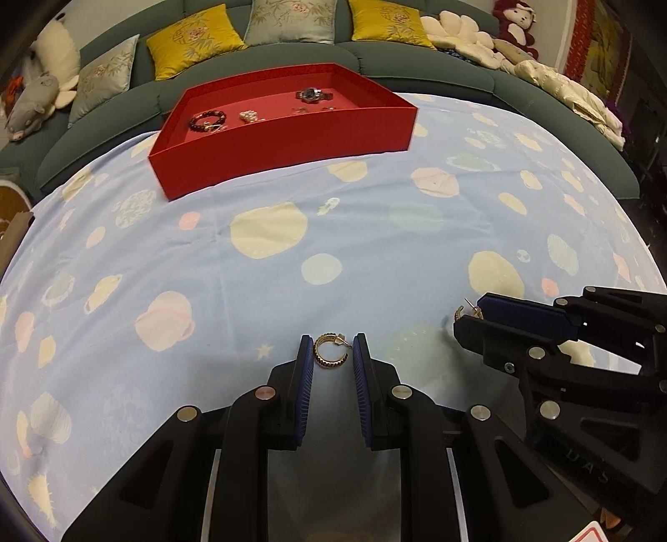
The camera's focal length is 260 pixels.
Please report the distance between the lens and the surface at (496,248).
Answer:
16.7 cm or so.
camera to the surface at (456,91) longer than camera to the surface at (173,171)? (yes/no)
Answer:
Yes.
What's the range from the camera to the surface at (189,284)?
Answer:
Maybe 14.6 cm.
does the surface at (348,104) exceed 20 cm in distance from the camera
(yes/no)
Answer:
Yes.
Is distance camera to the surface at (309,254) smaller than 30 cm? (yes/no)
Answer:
Yes.
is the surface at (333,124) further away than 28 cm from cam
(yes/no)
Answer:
No.
